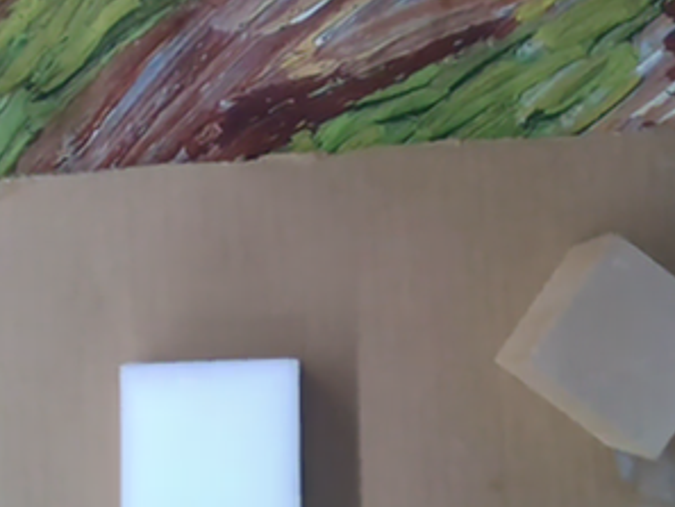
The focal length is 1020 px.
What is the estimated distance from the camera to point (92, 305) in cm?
42.8

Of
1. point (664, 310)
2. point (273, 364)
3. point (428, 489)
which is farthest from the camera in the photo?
point (428, 489)

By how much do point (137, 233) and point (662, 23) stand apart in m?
0.243

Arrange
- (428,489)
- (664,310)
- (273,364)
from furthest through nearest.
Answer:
(428,489) → (273,364) → (664,310)

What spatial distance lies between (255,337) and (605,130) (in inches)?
6.86

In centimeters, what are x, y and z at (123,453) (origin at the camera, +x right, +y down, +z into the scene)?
(-8.2, 7.7, 39.1)

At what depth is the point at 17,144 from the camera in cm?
43.5

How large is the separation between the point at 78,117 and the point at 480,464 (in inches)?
8.82

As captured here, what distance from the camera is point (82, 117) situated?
1.436 ft

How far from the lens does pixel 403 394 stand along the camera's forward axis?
16.80 inches

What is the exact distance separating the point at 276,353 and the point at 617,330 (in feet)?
0.456

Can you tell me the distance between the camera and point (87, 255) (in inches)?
16.92

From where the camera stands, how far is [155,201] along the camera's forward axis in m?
0.433

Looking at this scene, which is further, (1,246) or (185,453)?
(1,246)

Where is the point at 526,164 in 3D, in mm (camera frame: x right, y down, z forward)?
(80, -38, 438)

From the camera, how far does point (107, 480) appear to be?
1.382 feet

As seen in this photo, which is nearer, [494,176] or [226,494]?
[226,494]

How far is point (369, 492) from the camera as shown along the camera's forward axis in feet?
1.388

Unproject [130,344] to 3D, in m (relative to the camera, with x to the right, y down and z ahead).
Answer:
(-0.086, 0.038, 0.426)

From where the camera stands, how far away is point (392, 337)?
42.9cm

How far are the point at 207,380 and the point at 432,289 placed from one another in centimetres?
10.3

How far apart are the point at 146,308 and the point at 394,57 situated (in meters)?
0.150

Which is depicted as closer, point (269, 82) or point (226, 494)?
point (226, 494)
